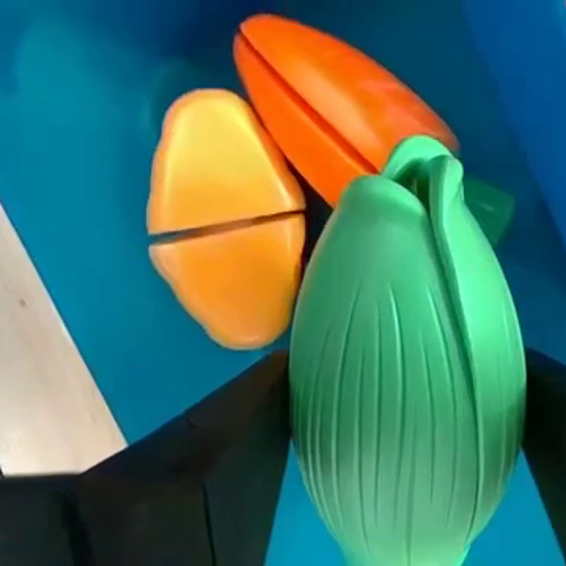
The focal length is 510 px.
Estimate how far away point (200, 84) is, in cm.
17.1
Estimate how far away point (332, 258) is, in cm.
8.3
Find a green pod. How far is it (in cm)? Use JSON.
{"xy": [407, 360], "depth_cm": 7.8}
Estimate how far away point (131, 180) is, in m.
0.155
